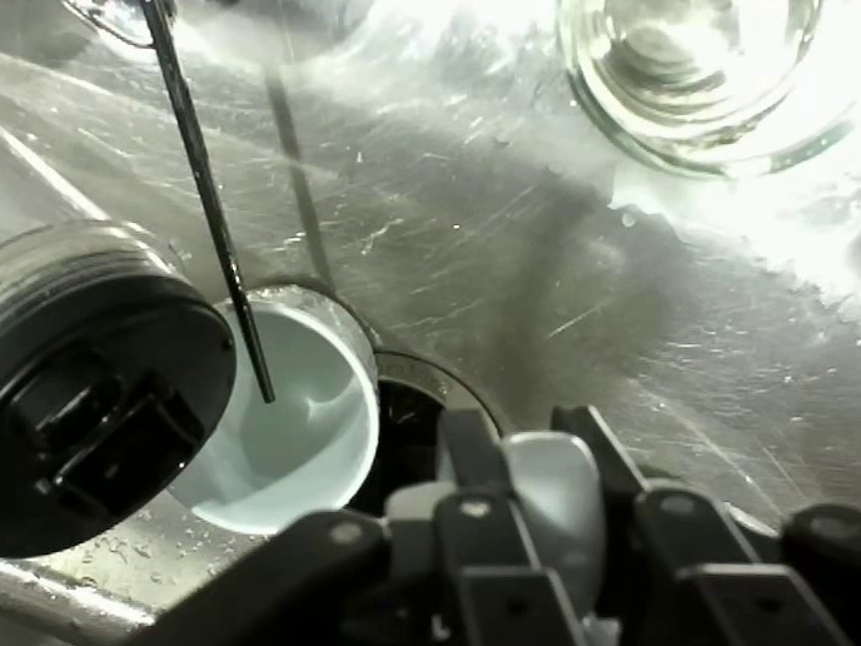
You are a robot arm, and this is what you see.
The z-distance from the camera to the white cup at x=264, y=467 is 369 millimeters.
